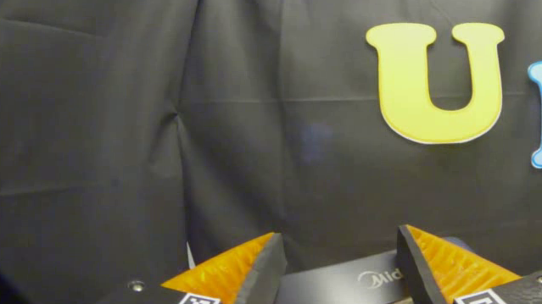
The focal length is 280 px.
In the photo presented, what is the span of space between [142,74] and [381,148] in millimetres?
690

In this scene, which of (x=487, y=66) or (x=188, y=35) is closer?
(x=487, y=66)

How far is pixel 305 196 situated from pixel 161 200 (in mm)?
423

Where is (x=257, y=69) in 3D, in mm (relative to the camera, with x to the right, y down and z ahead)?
(-45, -260, 730)

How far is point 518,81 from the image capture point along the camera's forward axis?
1.431 ft

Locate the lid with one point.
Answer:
(340, 300)

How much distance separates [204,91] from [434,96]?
64.0 cm

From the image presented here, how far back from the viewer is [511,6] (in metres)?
0.407

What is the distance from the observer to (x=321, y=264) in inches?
28.35

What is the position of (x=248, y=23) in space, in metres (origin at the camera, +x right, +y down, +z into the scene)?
(-0.090, -0.436, 0.743)

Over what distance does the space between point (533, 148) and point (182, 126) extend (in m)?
0.997

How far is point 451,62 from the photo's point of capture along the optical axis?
0.516 metres

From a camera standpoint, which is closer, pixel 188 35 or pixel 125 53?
pixel 125 53

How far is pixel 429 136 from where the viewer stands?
0.547m

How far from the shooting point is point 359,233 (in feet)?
2.154

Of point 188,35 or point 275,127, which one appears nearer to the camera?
point 275,127

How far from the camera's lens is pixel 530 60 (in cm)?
40.8

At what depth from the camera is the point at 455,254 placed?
0.109 metres
